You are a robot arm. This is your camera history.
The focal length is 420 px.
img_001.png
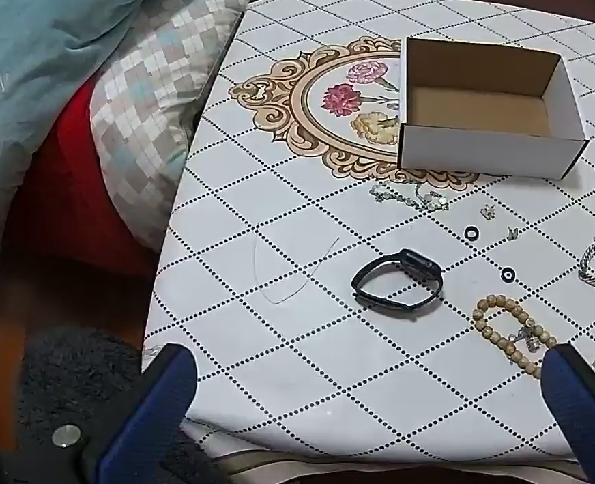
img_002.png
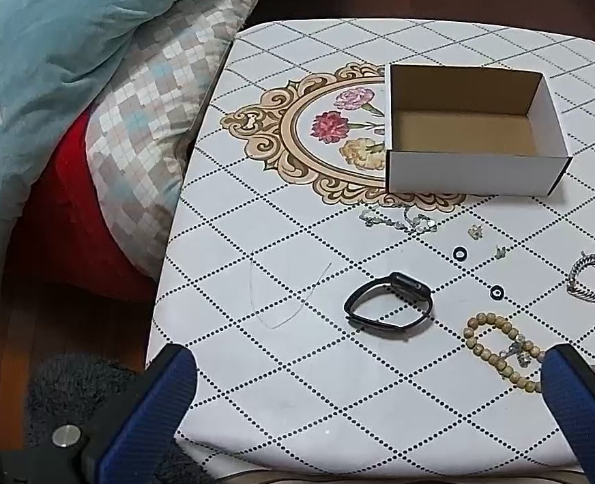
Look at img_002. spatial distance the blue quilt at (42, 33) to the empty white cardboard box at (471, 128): 53.8 centimeters.
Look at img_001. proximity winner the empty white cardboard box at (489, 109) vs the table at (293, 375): The table.
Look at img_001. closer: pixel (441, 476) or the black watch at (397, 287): The black watch at (397, 287).
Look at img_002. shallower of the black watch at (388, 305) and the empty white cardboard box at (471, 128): The black watch.
